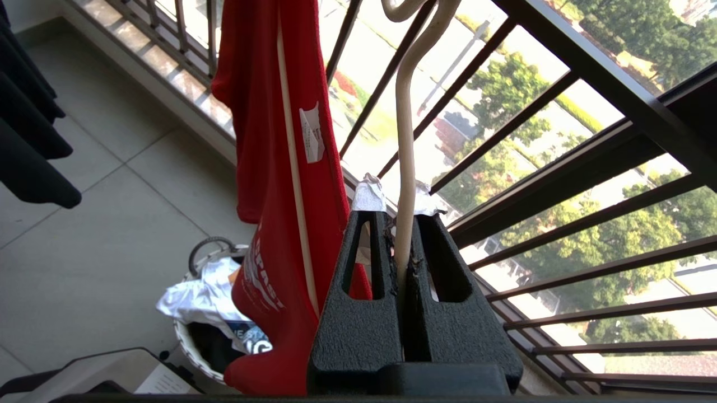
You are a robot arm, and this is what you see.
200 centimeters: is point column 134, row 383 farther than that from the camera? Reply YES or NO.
NO
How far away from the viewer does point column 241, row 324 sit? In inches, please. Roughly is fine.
36 inches
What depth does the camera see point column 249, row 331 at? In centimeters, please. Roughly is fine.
90 centimeters
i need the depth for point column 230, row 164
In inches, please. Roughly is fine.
56 inches
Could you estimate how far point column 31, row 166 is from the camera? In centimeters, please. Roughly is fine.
68 centimeters
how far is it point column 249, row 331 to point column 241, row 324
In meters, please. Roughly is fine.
0.03 meters
